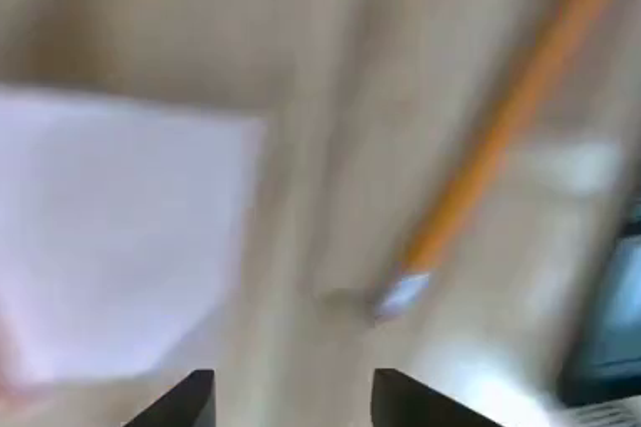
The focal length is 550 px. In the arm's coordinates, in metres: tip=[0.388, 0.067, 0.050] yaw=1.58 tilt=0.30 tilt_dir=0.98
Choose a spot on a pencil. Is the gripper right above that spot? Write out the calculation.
Pencil: pixel (511, 124)
Where the gripper would land: (237, 259)
Gap right in the picture ≈ 0.085 m
Gap up in the picture ≈ 0.034 m
Picture right, in the arm's axes = (cos(yaw), sin(yaw)) = (cos(1.58), sin(1.58)) = (-0.009, 1.000)
Picture up, in the arm's axes = (-sin(yaw), cos(yaw)) = (-1.000, -0.009)
Move = gap right × picture right + gap up × picture up = 0.085 × (-0.009, 1.000) + 0.034 × (-1.000, -0.009) = (-0.035, 0.085) m
New position = tip + move = (0.388, 0.067) + (-0.035, 0.085) = (0.353, 0.152) m
Distance to move = √((-0.035)² + 0.085²) = 0.092 m
Lined up (within 0.02 m)? 0.092 ≥ 0.02, so no
